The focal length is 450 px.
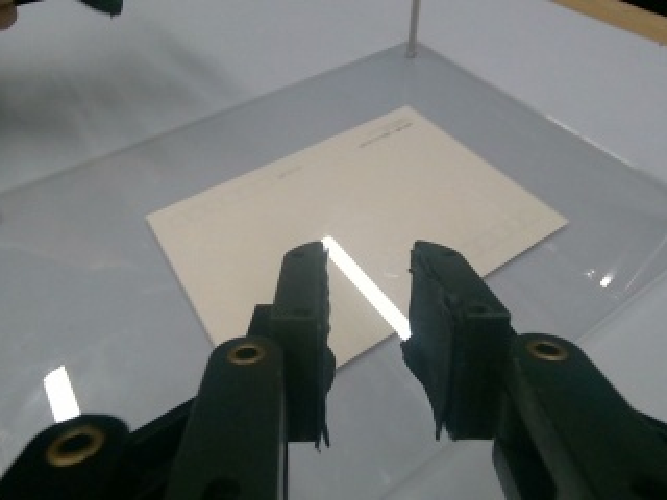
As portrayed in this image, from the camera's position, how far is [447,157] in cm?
27.4

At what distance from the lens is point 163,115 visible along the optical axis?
0.31 m

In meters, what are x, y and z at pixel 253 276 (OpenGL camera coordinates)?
(-0.039, -0.013, -0.220)

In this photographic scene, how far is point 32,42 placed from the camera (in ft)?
1.24

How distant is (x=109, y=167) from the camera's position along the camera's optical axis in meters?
0.27

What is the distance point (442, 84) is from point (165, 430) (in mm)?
317

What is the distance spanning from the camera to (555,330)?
199mm

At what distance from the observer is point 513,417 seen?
7.0cm

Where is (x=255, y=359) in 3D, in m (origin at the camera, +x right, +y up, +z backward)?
(-0.012, -0.017, -0.068)

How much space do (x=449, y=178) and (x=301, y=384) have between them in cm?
21.1

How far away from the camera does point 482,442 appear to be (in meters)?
0.17

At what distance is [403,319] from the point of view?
0.667 feet

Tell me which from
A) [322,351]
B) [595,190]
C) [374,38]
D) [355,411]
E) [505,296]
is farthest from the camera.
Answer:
[374,38]

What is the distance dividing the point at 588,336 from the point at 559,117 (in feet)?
0.54

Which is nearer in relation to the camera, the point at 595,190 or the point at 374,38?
the point at 595,190

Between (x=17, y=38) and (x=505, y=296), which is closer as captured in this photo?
(x=505, y=296)

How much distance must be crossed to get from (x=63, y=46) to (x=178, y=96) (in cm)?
13.7

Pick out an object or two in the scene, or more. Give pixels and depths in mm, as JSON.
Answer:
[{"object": "card", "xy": [357, 219], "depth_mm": 242}]
